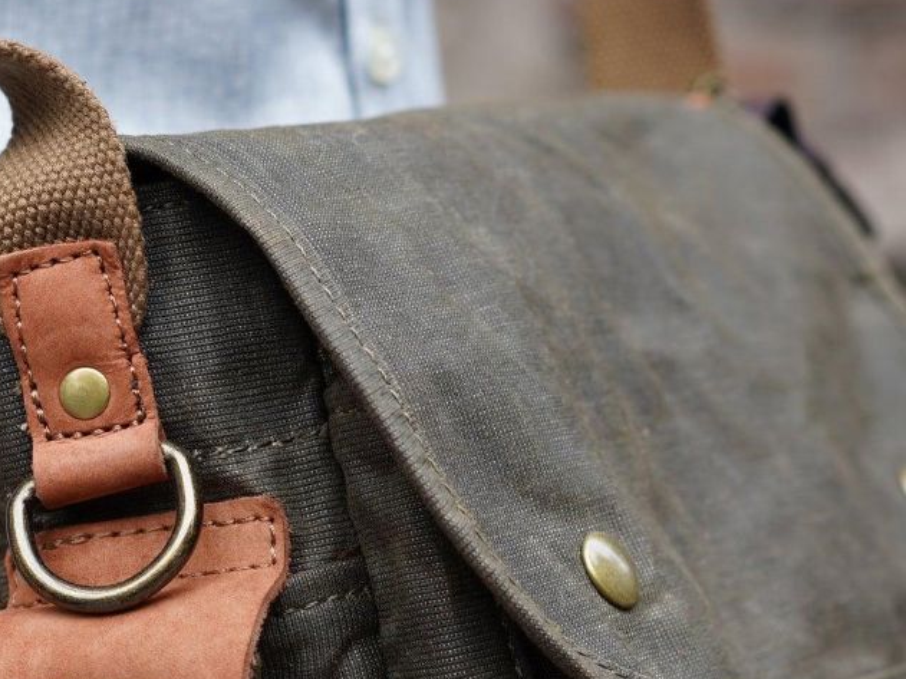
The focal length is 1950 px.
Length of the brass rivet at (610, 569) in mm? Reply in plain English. The true length of the brass rivet at (610, 569), not its pixel size, is 20 millimeters.
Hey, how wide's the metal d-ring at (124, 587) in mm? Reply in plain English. The metal d-ring at (124, 587) measures 39 millimeters across.
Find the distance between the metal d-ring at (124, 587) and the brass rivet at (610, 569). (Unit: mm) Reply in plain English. Taking depth into account, the metal d-ring at (124, 587) and the brass rivet at (610, 569) are 115 millimeters apart.
